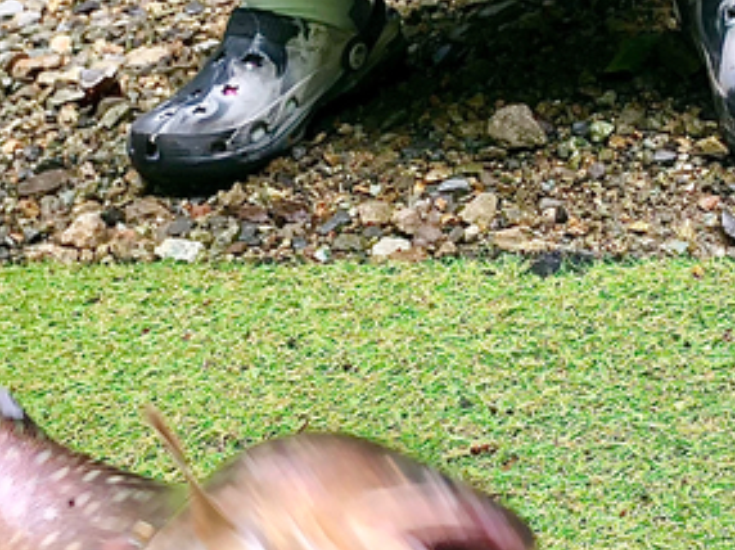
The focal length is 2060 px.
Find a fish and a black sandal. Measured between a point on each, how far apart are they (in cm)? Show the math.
Fish: at (122, 530), depth ≈ 82.0 cm
Black sandal: at (260, 91), depth ≈ 123.7 cm
Gap across the image ≈ 22.1 cm
Depth gap = 123.7 - 82.0 = 41.7 cm
Distance = √(gap across the image² + depth gap²) = √(22.1² + 41.7²) = 47.2 cm
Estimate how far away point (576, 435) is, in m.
0.95
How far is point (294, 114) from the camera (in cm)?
125.3
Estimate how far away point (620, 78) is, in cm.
125.3
